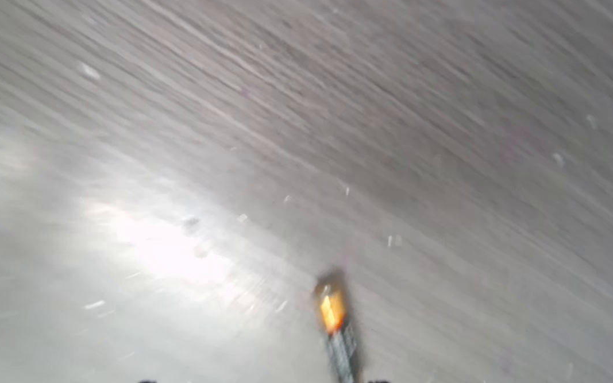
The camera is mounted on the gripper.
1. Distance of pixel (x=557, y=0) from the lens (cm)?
12.4 cm, roughly.
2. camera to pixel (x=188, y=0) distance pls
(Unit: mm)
I'd estimate 115 mm.
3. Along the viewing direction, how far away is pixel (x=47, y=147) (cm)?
About 12.5 cm from the camera.
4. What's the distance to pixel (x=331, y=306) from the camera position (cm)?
That's 15.1 cm.
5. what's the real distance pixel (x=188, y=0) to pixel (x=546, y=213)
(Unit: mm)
They're about 139 mm apart.
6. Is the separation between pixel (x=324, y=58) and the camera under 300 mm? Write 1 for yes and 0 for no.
1
